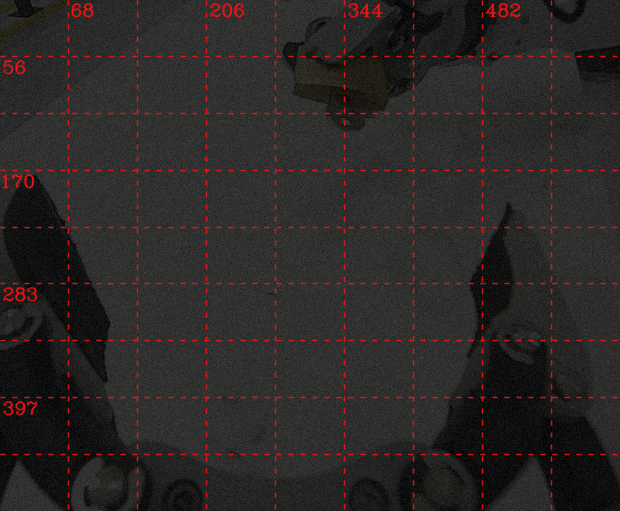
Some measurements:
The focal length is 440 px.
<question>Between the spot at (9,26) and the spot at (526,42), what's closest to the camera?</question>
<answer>spot at (526,42)</answer>
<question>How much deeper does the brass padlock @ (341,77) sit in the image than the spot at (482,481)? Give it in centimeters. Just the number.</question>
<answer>13</answer>
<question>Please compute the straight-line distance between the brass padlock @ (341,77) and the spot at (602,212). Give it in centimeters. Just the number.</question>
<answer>30</answer>
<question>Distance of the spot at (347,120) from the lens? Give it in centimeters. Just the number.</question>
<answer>22</answer>
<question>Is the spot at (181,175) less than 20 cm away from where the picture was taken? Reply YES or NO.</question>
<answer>NO</answer>
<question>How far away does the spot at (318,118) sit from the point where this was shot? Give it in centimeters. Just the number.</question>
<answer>46</answer>
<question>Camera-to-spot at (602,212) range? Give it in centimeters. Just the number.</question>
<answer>37</answer>
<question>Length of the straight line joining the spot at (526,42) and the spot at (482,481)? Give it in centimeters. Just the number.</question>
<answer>37</answer>
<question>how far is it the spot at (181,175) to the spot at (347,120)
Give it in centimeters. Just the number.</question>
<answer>24</answer>
